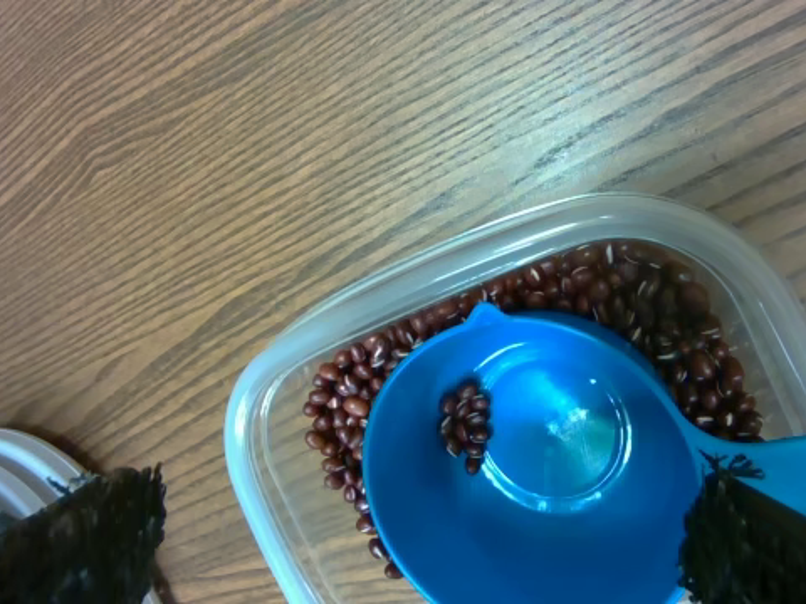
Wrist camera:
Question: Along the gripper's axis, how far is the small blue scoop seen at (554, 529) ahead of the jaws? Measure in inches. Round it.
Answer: 2 inches

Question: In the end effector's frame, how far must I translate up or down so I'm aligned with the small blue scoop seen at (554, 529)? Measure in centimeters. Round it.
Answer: Down 7 centimeters

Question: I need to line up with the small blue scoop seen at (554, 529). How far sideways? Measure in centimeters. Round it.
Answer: Right 4 centimeters

